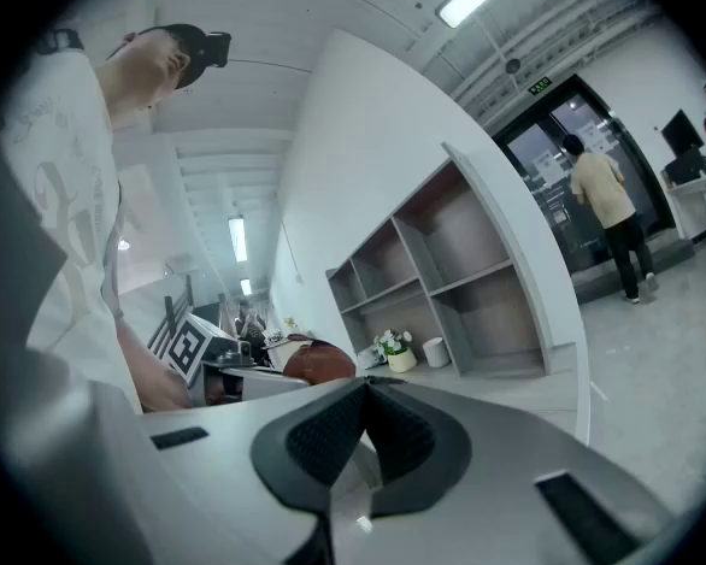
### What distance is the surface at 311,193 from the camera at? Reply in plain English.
The estimated depth of the surface at 311,193 from the camera is 1.37 meters.

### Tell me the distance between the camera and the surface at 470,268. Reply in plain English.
From the viewpoint of this photo, the surface at 470,268 is 0.51 meters away.

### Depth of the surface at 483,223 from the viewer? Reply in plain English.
The surface at 483,223 has a depth from the camera of 0.44 meters.

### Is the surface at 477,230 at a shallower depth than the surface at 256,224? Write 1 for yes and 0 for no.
1

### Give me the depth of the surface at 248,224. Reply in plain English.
Looking through the camera, the surface at 248,224 is about 2.65 meters away.

